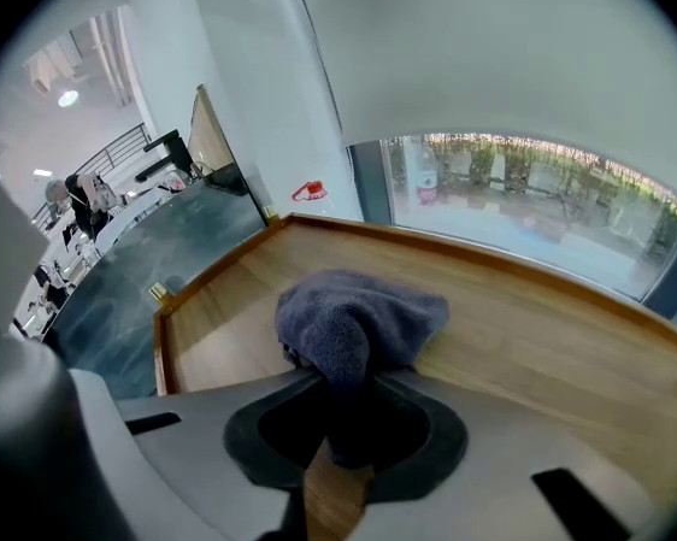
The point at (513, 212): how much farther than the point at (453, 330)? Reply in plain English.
From the camera, the point at (513, 212) is more distant than the point at (453, 330) by 395 mm.
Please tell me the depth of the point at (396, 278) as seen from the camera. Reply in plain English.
The distance from the camera to the point at (396, 278) comes out to 166 mm.
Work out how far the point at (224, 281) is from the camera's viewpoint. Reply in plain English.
The depth of the point at (224, 281) is 241 mm.
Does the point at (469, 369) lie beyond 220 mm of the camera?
No.
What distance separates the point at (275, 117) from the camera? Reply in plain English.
Looking through the camera, the point at (275, 117) is about 287 mm away.
